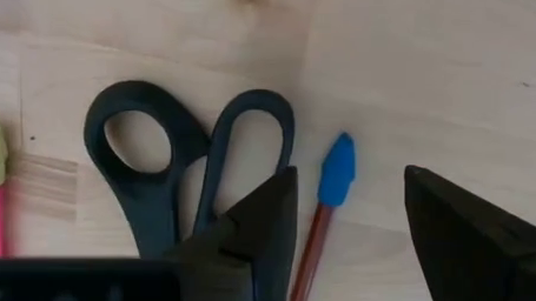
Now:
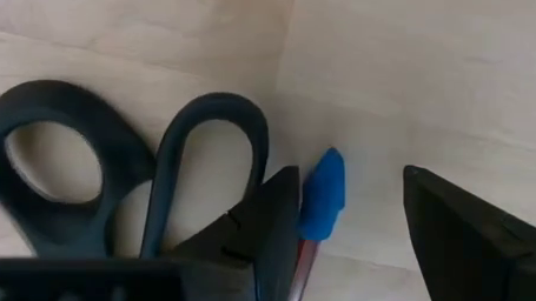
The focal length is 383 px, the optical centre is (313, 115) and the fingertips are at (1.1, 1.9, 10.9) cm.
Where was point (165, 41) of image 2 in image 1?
[217, 51]
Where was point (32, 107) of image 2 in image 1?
[122, 101]
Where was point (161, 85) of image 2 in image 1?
[215, 84]
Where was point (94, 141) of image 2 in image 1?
[166, 126]
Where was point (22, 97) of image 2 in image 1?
[116, 93]
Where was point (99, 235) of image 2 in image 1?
[167, 197]
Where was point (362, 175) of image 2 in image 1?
[370, 156]
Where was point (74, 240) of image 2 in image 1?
[149, 201]
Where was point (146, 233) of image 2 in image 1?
[202, 196]
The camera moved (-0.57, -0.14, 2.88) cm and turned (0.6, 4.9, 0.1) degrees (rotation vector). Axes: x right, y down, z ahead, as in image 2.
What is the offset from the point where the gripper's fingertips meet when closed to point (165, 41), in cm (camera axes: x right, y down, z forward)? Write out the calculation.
Match in image 1: (217, 51)
Lens distortion: small
With the camera's turn undone = (217, 51) rotated by (-0.6, -4.9, -0.1) degrees = (181, 54)
Parallax in x = 181 - 165 = 16 px
Pixels from centre = 181 - 313 = -132 px
Depth = (focal length × move right - pixels from centre × move ahead) / parallax = (383 × (-0.57) - (-132) × 2.88) / 16 = (-218.31 - (-380.16)) / 16 = 161.85 / 16 = 10.1 cm
Right of the camera = (x - centre x) × depth / focal length = (165 - 313) × 10.1 / 383 = -3.9 cm
Down from the camera = (y - centre y) × depth / focal length = (41 - 115) × 10.1 / 383 = -2.0 cm
From the fingertips = (right, down, depth) - fingertips = (-3.9, -2.0, 10.1) - (1.1, 1.9, 10.9) = (-5.0, -3.9, -0.8) cm
Between the fingers? no
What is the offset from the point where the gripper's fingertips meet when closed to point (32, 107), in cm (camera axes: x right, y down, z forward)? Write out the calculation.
Match in image 1: (122, 101)
Lens distortion: small
With the camera's turn undone = (122, 101) rotated by (-0.6, -4.9, -0.1) degrees = (79, 105)
Parallax in x = 79 - 32 = 47 px
Pixels from centre = 79 - 313 = -234 px
Depth = (focal length × move right - pixels from centre × move ahead) / parallax = (383 × (-0.57) - (-234) × 2.88) / 47 = (-218.31 - (-673.92)) / 47 = 455.61 / 47 = 9.7 cm
Right of the camera = (x - centre x) × depth / focal length = (32 - 313) × 9.7 / 383 = -7.1 cm
Down from the camera = (y - centre y) × depth / focal length = (107 - 115) × 9.7 / 383 = -0.2 cm
From the fingertips = (right, down, depth) - fingertips = (-7.1, -0.2, 9.7) - (1.1, 1.9, 10.9) = (-8.2, -2.1, -1.2) cm
Between the fingers? no
